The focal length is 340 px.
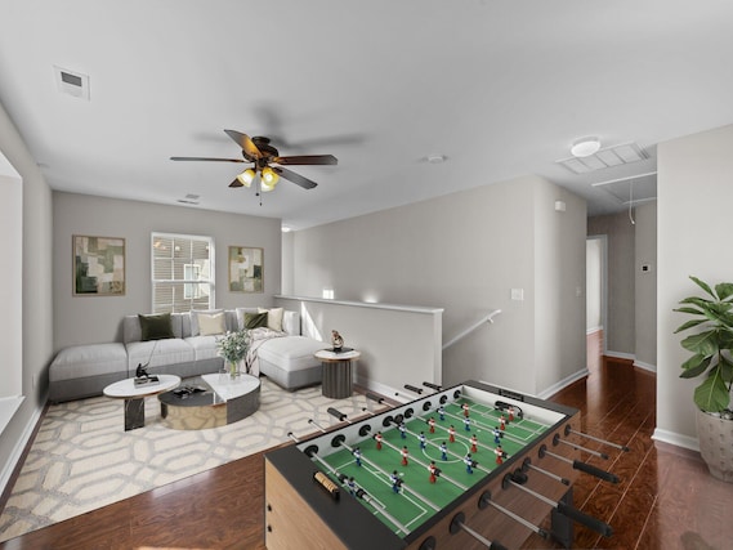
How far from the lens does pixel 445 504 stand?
1198 mm

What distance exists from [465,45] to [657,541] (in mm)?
2904

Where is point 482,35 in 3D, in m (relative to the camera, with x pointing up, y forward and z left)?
(1.19, 1.72, -0.57)

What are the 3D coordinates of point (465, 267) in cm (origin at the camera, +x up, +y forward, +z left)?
(10, 462, -131)

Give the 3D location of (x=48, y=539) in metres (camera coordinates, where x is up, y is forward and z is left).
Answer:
(-1.48, 1.81, 1.79)

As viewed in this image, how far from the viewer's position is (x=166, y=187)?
436 cm

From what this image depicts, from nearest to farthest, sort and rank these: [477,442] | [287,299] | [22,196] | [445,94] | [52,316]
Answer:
[477,442] < [445,94] < [22,196] < [52,316] < [287,299]

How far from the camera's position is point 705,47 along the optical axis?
73.1 inches

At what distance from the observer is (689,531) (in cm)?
207

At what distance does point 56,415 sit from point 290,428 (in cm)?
257

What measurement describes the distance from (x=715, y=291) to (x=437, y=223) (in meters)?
2.90

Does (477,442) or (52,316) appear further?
(52,316)

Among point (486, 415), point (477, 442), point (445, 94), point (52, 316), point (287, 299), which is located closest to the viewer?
point (477, 442)

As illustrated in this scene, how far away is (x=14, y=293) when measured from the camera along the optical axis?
105 inches

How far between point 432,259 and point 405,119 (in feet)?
8.77

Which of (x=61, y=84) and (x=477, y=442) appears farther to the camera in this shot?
(x=61, y=84)

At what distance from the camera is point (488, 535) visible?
47.0 inches

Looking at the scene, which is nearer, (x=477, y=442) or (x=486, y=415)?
(x=477, y=442)

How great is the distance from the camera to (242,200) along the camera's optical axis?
5126 mm

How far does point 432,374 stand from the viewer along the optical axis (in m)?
3.76

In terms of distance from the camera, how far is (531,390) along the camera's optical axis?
4.00 metres

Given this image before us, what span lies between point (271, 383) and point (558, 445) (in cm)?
376

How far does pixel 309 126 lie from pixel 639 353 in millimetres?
6224
